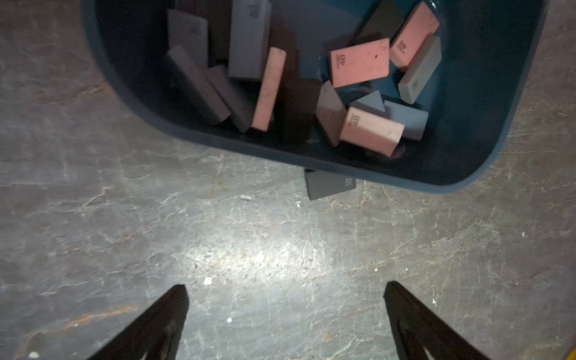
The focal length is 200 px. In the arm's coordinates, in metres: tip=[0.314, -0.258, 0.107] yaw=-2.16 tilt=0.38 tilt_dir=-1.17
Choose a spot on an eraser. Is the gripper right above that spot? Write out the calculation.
Eraser: pixel (421, 25)
Going straight down, the gripper lands at: (264, 222)
Gap right in the picture ~ 0.132 m
Gap up in the picture ~ 0.158 m
Picture right, in the arm's axes = (cos(yaw), sin(yaw)) = (cos(-2.16), sin(-2.16)) = (-0.556, -0.831)
Picture up, in the arm's axes = (-sin(yaw), cos(yaw)) = (0.831, -0.556)
Move = gap right * picture right + gap up * picture up = 0.132 * (-0.556, -0.831) + 0.158 * (0.831, -0.556) = (0.058, -0.198) m
New position = tip + move = (0.314, -0.258) + (0.058, -0.198) = (0.372, -0.456) m
Distance to move = sqrt(0.058**2 + (-0.198)**2) = 0.206 m
Lined up (within 0.02 m)? 0.206 >= 0.02, so no
